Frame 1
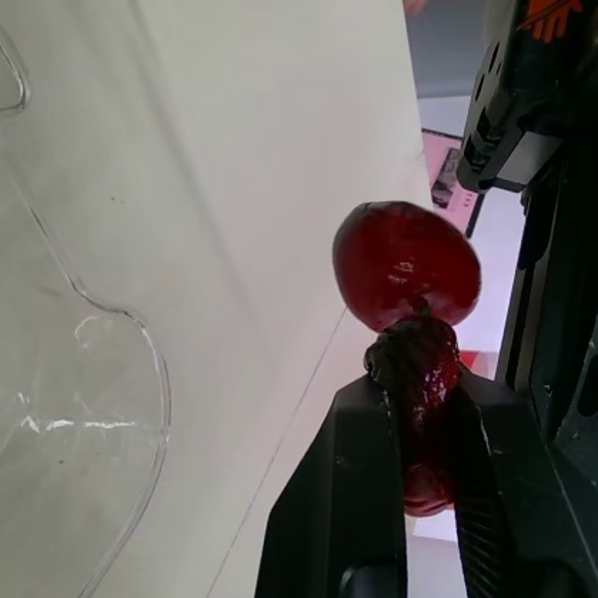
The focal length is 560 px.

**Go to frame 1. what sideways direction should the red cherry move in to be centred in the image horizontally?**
left

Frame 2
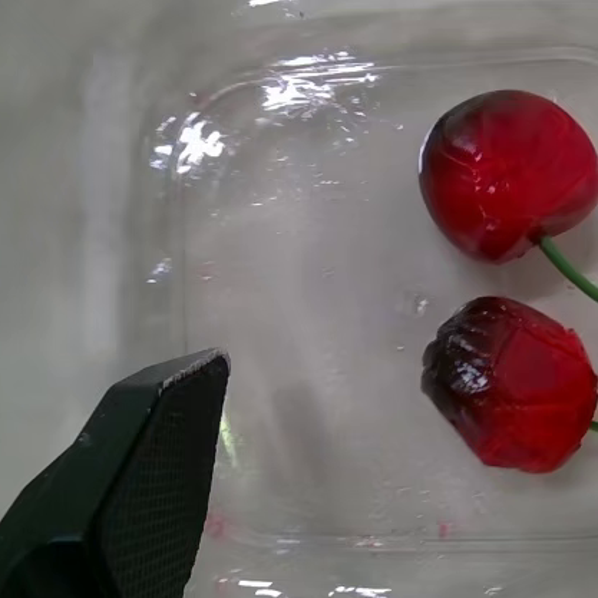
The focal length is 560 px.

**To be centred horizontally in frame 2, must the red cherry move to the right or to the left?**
left

